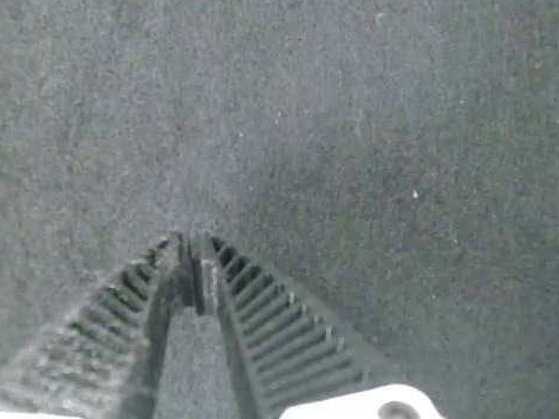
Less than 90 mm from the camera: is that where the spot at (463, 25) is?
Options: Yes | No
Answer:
No
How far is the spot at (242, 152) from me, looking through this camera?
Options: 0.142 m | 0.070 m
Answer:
0.142 m
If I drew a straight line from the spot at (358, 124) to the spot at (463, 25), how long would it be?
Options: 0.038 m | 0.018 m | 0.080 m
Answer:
0.038 m
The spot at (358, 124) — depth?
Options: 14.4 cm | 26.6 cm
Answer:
14.4 cm
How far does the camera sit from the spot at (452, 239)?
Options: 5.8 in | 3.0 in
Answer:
5.8 in
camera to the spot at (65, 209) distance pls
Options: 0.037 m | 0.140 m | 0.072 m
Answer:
0.140 m
